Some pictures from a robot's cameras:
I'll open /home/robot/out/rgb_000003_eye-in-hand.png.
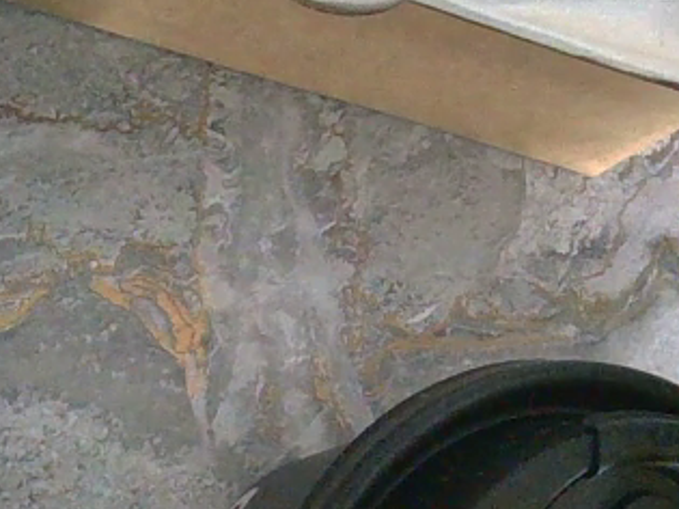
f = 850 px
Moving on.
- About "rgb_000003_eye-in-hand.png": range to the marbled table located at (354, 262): 22.7 centimeters
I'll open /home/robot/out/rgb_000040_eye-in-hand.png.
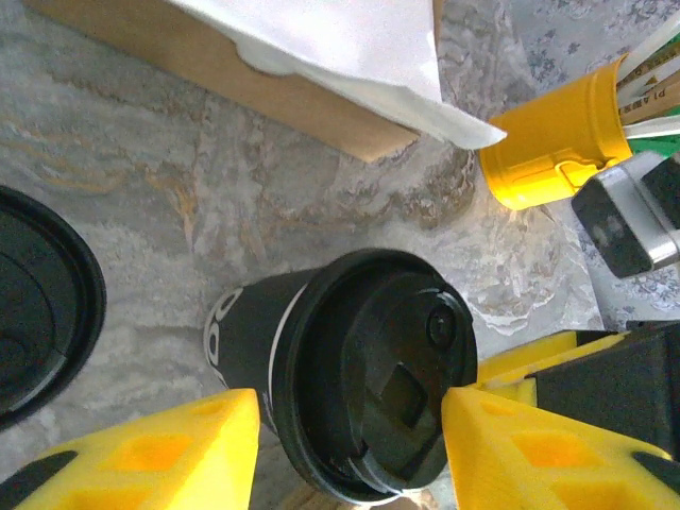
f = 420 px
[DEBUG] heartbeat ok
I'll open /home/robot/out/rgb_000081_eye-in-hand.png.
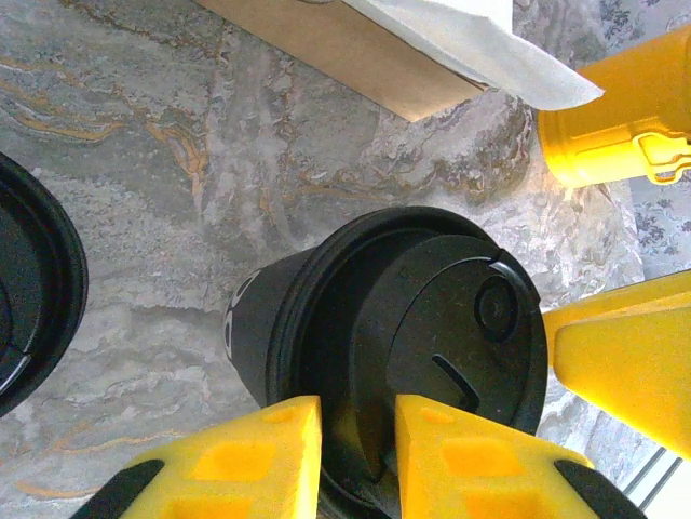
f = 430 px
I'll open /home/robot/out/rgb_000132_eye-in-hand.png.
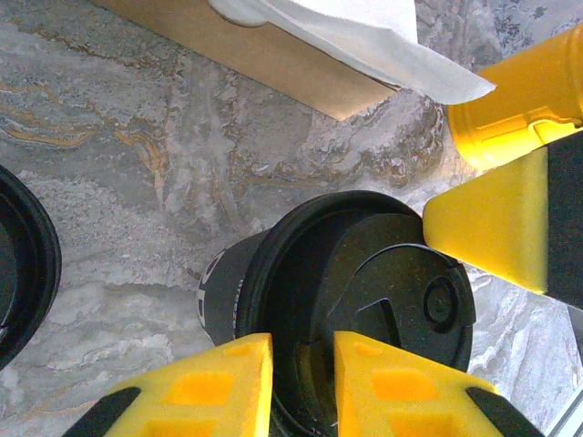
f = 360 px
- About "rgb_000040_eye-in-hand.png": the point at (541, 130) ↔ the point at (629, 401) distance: 26.8 centimeters
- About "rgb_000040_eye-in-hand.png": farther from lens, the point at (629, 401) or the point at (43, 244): The point at (43, 244)
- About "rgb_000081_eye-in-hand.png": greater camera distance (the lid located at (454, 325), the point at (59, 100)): The point at (59, 100)
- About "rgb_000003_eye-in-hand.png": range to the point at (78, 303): 20.1 centimeters
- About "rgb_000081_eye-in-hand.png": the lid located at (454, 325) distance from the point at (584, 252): 30.5 centimeters
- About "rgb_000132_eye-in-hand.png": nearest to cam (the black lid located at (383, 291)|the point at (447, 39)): The black lid located at (383, 291)
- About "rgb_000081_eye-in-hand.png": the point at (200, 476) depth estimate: 6.1 centimeters
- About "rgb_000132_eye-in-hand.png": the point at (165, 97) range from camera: 19.9 centimeters
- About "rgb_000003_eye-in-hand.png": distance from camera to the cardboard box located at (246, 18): 20.1 centimeters
